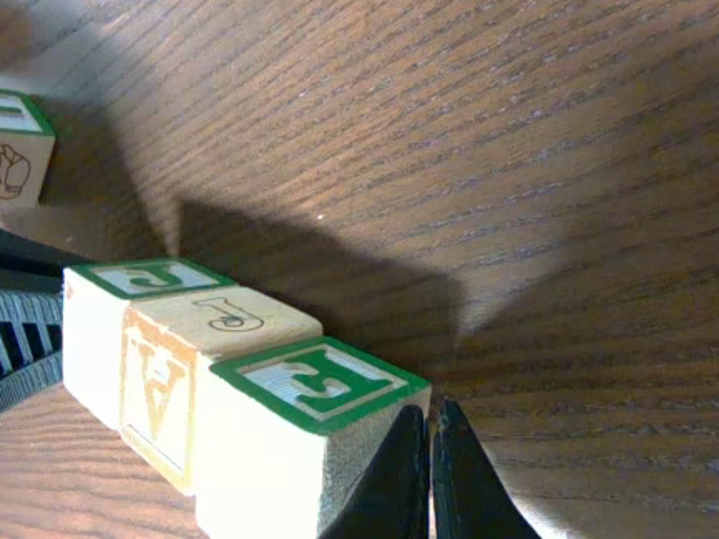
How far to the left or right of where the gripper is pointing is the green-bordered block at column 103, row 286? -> left by 0.068m
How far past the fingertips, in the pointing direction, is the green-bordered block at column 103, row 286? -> approx. 0.030m
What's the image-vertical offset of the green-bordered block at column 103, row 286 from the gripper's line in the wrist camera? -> up by 0.016m
